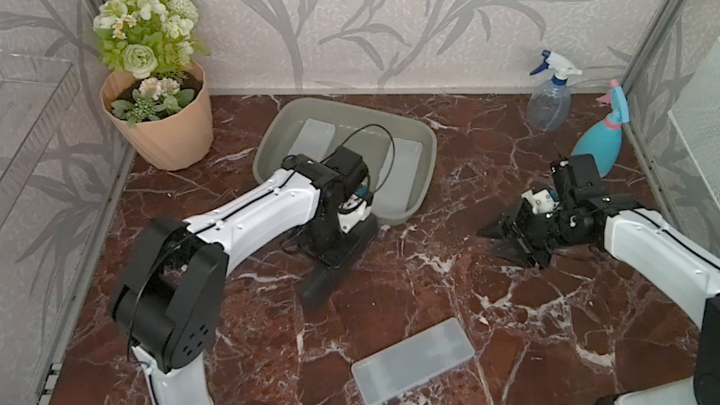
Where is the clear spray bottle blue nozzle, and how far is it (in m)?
(549, 105), 1.167 m
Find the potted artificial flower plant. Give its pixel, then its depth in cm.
(160, 98), 95.7 cm
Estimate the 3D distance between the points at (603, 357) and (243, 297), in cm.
62.6
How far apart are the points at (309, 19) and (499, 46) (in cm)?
44.6
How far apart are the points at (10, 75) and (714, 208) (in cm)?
113.2
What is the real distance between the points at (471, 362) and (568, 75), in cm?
60.4
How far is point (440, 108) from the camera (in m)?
1.21
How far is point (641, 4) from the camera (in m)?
1.09
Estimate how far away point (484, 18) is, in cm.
111.9
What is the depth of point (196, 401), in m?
0.61
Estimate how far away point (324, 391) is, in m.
0.81
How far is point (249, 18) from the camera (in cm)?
111.6
